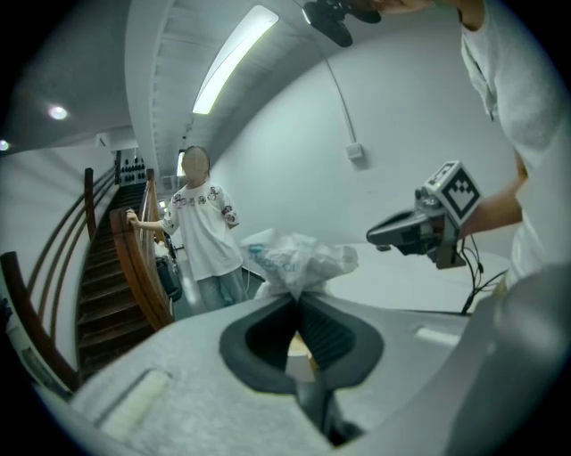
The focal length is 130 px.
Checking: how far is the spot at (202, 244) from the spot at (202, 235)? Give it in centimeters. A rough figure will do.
About 6 cm.
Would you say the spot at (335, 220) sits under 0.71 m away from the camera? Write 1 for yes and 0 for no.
0
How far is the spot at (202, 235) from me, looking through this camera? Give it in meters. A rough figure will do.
About 0.79 m.
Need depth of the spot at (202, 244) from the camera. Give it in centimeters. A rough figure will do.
About 79 cm.
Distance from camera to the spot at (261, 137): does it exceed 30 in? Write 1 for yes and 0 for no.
1
